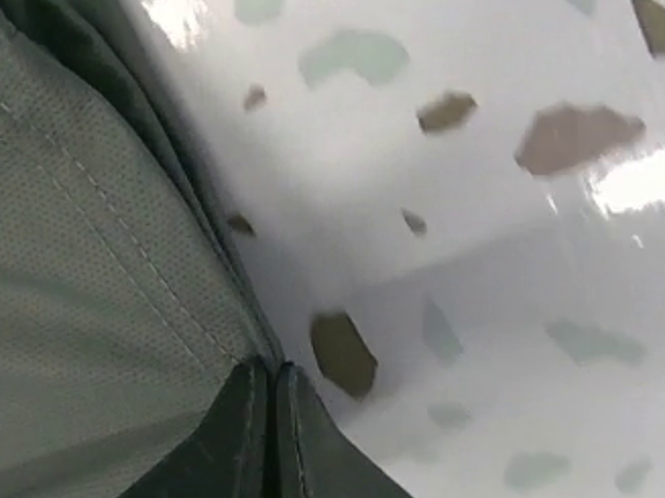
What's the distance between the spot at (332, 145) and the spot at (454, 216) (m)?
0.026 m
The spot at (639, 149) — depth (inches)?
5.6 in
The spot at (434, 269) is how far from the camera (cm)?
15.6 cm
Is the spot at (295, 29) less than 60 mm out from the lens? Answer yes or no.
no
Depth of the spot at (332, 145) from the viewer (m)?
0.152 m
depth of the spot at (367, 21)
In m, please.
0.143 m
